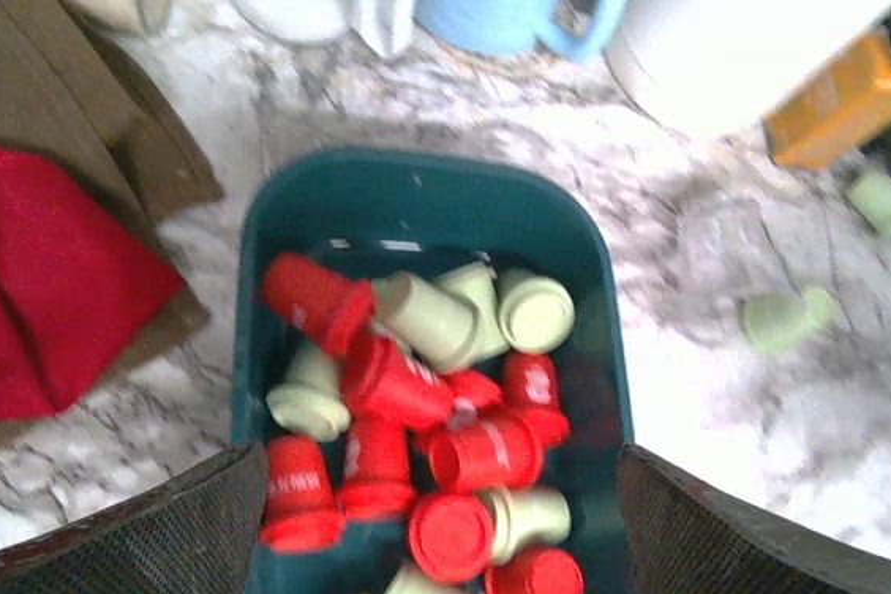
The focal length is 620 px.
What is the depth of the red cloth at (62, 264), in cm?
25.5
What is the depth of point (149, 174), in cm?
29.7
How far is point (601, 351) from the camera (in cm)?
28.4
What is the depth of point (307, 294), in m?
0.25
